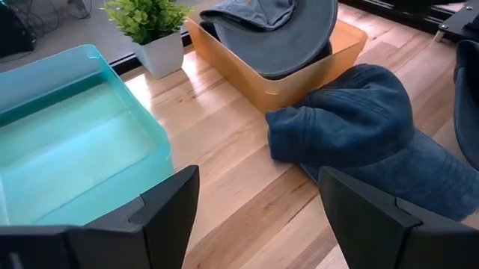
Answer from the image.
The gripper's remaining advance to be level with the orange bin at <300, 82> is 23.0 cm.
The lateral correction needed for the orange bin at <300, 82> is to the right.
